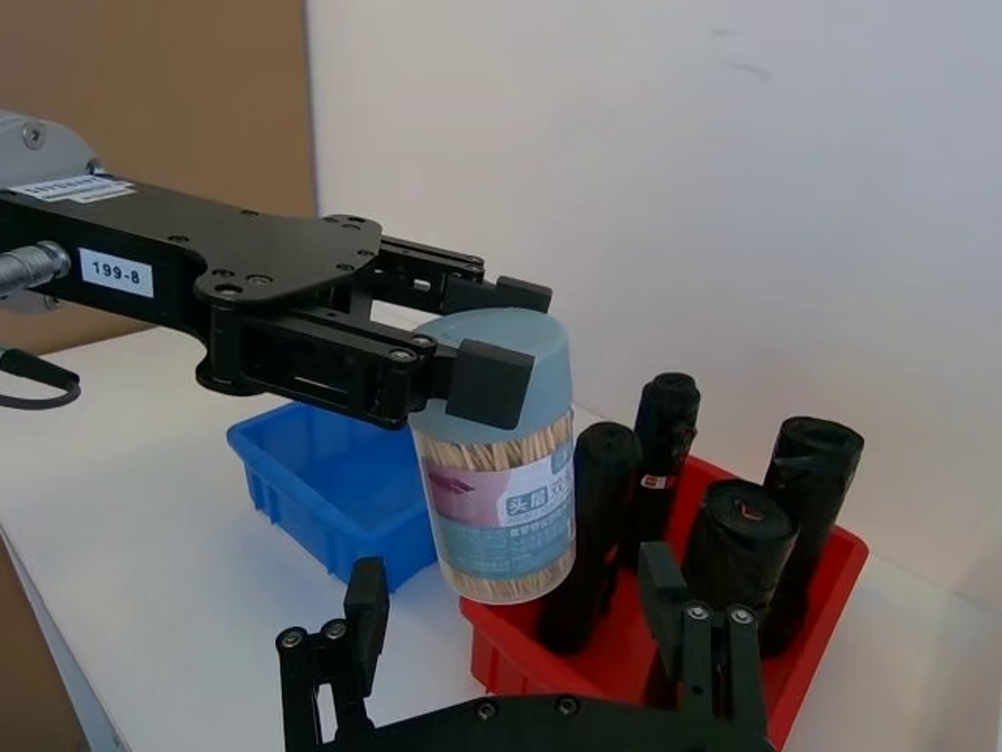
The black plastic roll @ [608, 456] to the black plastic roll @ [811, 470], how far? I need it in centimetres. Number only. 12.6
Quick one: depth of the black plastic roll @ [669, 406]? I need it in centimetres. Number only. 40.6
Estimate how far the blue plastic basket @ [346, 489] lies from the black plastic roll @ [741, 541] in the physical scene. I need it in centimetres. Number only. 35.0
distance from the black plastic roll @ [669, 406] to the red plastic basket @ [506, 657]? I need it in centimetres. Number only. 18.6
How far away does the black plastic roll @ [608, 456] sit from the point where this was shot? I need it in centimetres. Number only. 33.1
